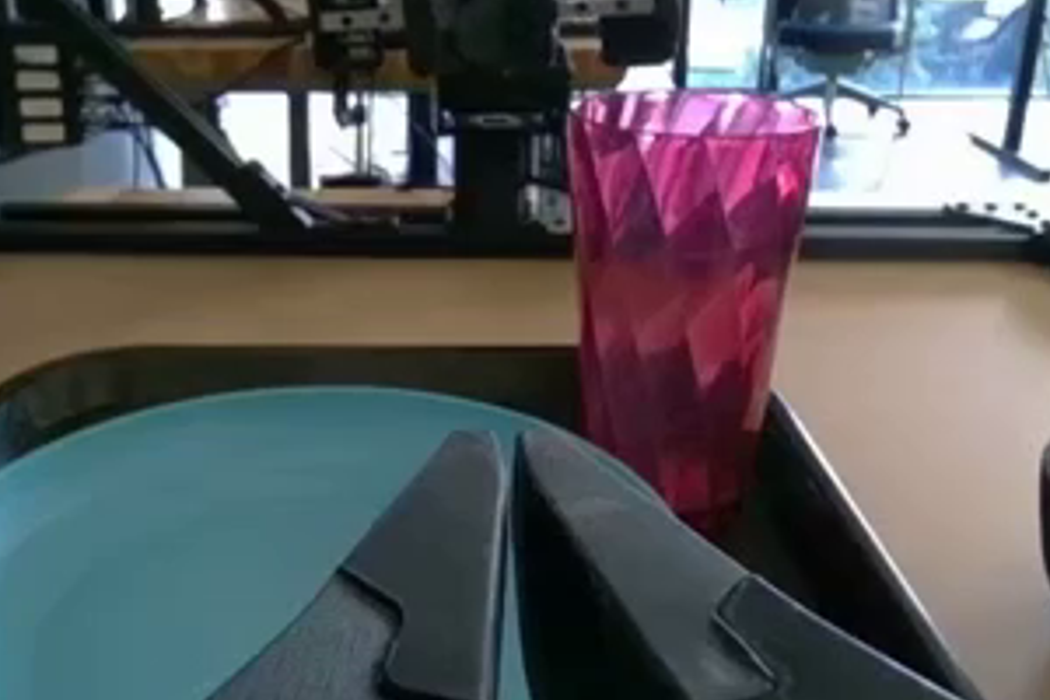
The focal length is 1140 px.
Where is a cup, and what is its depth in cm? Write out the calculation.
Location: (687, 159)
Endpoints: (583, 285), (779, 324)
Size in the image = sqrt((779 - 583)^2 + (324 - 285)^2) = 200 px
True size: about 7.1 cm
Distance from the camera = focal length * true size / size in the image = 1140 * 7.1 / 200 = 40.5 cm
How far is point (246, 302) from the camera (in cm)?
70.1
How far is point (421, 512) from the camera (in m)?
0.09
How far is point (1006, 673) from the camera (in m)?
0.36
